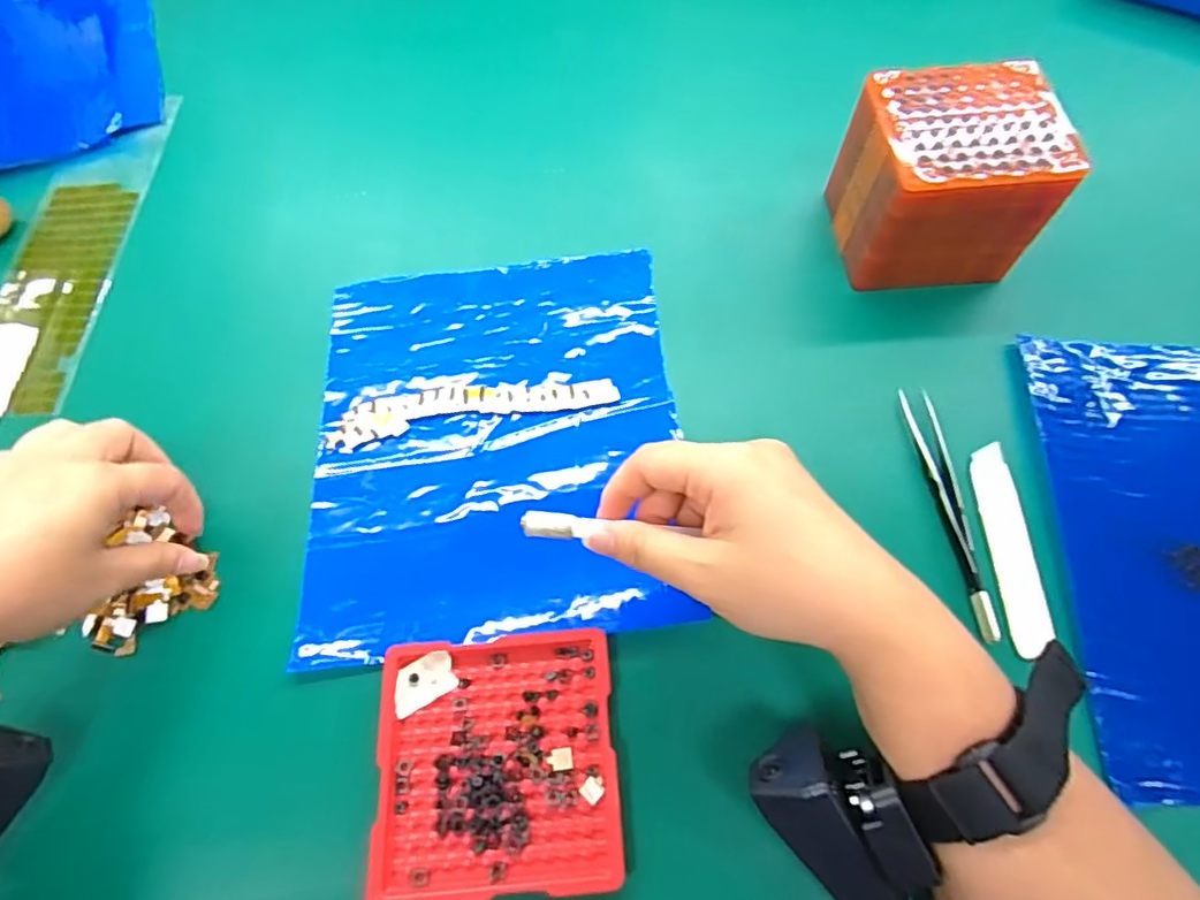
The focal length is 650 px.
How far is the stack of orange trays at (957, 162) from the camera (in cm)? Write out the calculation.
Opposite edges: (831, 170), (1090, 170)
True size across the line of sight ~ 14.4 cm
Size in pixels = 1090 - 831 = 259 px
Distance from the camera = focal length * true size / size in pixels = 650 * 14.4 / 259 = 36.1 cm
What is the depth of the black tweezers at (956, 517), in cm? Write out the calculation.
Opposite edges: (908, 396), (991, 644)
True size across the line of sight ~ 12.6 cm
Size in pixels = sqrt((991 - 908)**2 + (644 - 396)**2) = 262 px
Distance from the camera = focal length * true size / size in pixels = 650 * 12.6 / 262 = 31.3 cm
